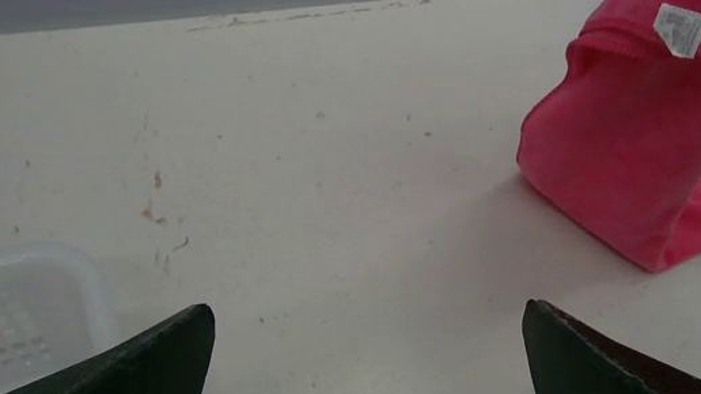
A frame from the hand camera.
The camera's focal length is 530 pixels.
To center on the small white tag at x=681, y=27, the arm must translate right.
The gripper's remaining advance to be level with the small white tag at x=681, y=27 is 0.193 meters.
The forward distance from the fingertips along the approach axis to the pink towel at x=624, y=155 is 0.222 meters.
